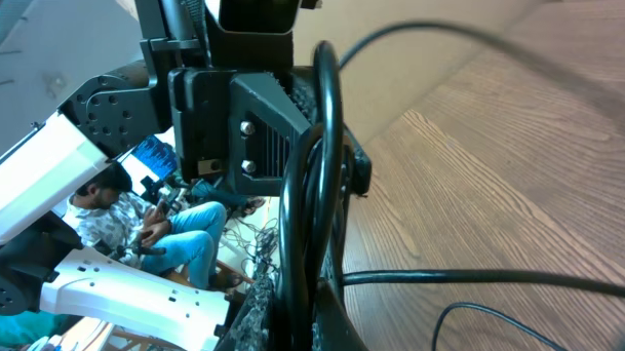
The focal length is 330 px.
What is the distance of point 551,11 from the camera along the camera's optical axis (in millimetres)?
736

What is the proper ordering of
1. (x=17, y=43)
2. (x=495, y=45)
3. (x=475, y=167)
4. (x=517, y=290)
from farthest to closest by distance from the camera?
(x=17, y=43) > (x=495, y=45) > (x=475, y=167) > (x=517, y=290)

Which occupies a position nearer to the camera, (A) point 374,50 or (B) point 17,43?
(A) point 374,50

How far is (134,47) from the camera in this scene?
9.506 ft

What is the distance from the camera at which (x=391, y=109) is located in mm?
882

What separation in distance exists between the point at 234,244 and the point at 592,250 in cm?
262.4

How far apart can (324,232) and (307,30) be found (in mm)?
787

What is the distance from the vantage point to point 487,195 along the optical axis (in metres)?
0.493

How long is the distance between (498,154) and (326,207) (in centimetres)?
54.1

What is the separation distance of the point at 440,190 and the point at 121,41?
3213 millimetres

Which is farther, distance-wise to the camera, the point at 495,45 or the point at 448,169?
the point at 495,45

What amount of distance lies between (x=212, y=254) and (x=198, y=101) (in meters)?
1.604

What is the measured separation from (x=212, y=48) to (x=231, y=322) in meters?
0.323

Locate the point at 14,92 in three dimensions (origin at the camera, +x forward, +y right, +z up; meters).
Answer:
(2.920, -2.699, 0.748)

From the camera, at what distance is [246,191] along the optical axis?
179mm

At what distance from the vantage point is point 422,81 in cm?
86.2

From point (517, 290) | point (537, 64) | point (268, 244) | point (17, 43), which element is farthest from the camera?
point (17, 43)

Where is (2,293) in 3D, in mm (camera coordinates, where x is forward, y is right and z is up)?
(328, -313, -119)

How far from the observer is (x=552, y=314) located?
1.089ft

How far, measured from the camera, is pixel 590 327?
30.6 centimetres

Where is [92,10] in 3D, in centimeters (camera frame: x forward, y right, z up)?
(273.3, -186.0, 139.4)

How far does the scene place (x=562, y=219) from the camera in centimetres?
39.2

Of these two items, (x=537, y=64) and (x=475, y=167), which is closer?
(x=475, y=167)
